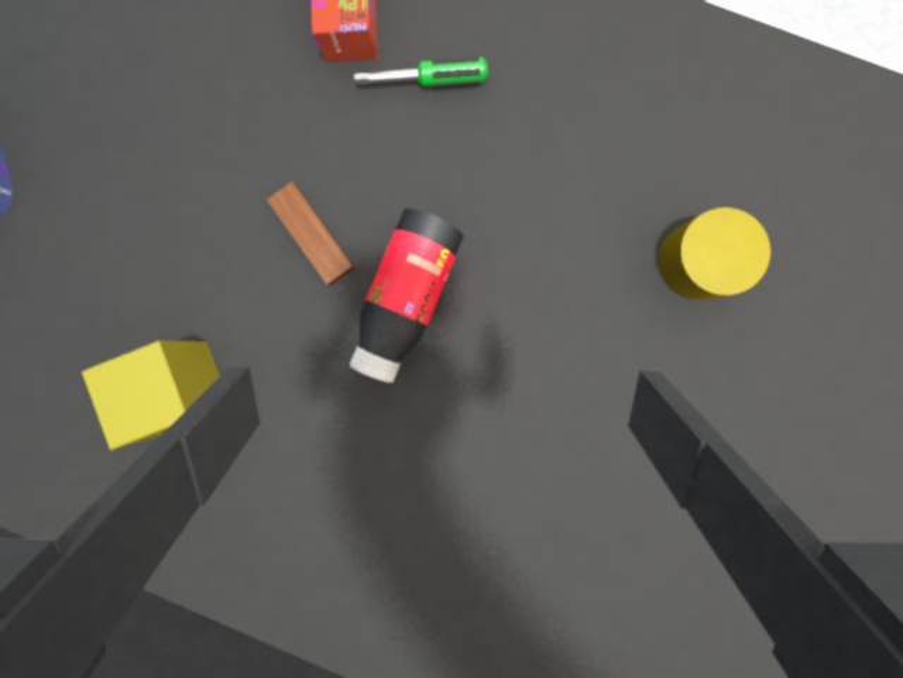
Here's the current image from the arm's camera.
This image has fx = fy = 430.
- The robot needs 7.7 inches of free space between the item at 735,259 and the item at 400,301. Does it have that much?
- No
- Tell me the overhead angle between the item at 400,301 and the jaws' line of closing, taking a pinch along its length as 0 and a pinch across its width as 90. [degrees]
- Roughly 68°
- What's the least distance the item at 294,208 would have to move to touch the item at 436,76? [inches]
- Roughly 3.2 inches
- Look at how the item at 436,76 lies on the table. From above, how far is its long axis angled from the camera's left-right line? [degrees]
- Roughly 3°
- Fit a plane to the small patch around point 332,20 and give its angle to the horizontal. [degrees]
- Roughly 0°
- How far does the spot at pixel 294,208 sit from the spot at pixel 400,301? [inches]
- Roughly 4.3 inches
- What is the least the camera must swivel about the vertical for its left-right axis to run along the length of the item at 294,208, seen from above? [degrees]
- Roughly 54°
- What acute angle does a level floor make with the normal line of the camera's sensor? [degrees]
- Roughly 88°
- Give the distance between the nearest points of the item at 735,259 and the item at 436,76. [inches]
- Roughly 6.5 inches
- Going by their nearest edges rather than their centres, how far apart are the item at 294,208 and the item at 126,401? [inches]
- Roughly 3.7 inches
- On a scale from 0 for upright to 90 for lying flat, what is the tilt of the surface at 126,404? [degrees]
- Roughly 90°
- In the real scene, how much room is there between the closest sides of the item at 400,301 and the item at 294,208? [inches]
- Roughly 0.9 inches
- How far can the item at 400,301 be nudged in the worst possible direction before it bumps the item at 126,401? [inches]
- Roughly 3.7 inches
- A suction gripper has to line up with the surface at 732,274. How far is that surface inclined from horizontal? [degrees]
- Roughly 0°
